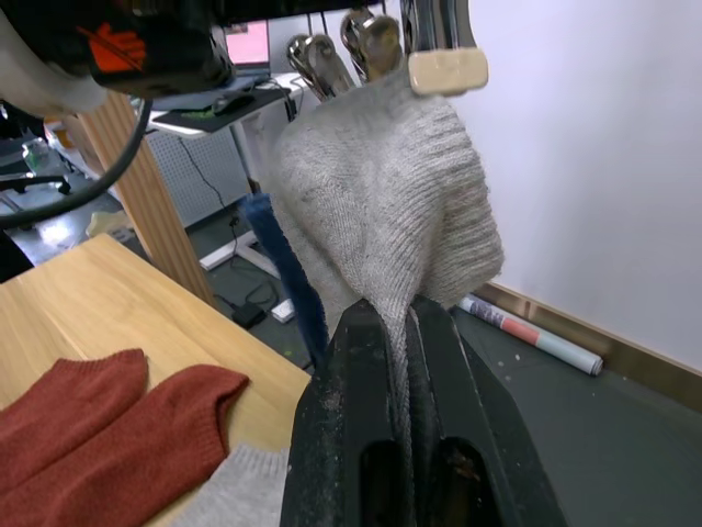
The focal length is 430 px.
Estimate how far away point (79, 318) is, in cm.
39.8
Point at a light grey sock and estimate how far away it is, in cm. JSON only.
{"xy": [385, 208], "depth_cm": 9.5}
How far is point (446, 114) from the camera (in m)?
0.099
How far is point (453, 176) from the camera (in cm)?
9.3
